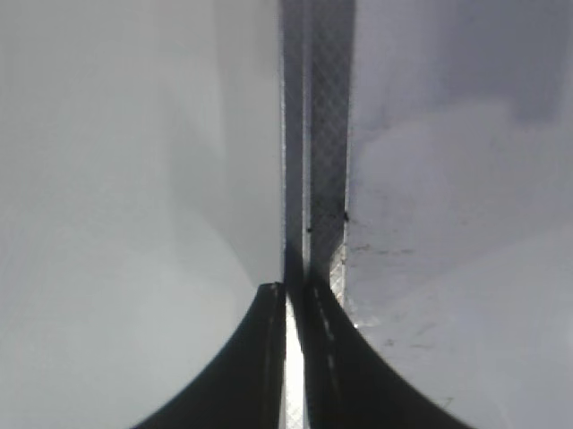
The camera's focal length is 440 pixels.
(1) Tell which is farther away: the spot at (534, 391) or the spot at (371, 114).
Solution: spot at (534, 391)
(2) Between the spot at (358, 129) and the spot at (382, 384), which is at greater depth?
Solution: spot at (358, 129)
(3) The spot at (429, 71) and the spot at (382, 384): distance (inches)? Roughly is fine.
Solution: 3
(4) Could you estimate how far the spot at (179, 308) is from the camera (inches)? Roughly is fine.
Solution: 5
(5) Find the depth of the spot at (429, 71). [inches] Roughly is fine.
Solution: 4
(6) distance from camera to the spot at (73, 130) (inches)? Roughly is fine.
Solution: 5
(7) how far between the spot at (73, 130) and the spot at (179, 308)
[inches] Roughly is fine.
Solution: 2
